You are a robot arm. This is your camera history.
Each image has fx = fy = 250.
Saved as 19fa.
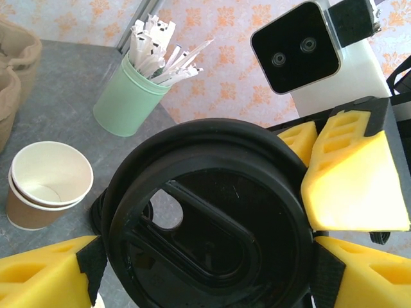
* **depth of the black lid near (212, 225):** 93 millimeters
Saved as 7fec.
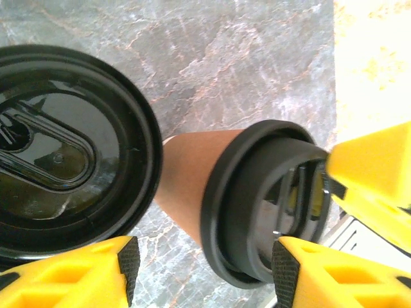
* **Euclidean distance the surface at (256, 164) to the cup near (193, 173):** 34 millimeters
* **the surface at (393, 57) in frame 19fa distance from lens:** 483 millimeters
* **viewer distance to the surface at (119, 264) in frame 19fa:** 93 millimeters
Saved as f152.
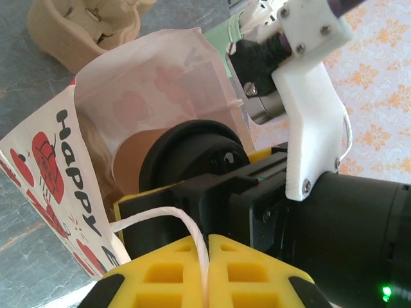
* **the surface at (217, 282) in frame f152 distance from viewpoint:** 61 millimeters
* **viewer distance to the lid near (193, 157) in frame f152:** 142 millimeters
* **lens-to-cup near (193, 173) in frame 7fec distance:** 128 millimeters
